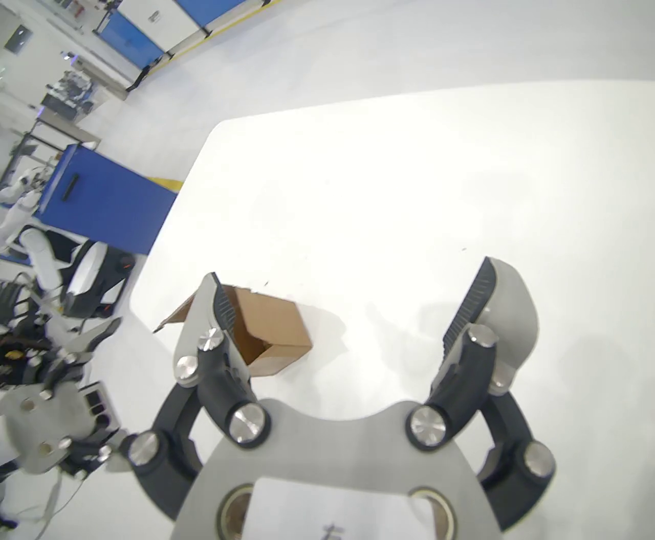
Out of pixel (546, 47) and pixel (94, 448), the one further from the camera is pixel (546, 47).
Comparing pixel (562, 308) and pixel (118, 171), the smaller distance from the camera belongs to pixel (562, 308).
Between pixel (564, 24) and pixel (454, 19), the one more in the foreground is pixel (564, 24).
